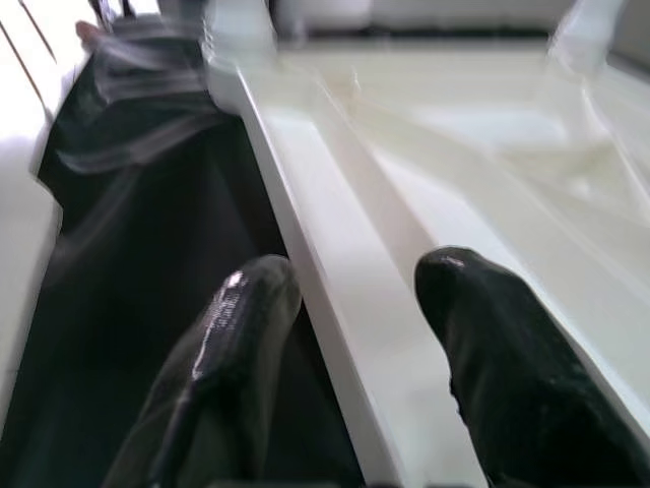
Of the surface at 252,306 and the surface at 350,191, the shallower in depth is the surface at 252,306.
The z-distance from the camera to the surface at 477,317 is 7.0 cm.
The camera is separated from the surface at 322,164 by 22.3 cm.
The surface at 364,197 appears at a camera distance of 20.1 cm.
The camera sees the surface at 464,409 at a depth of 7.6 cm.
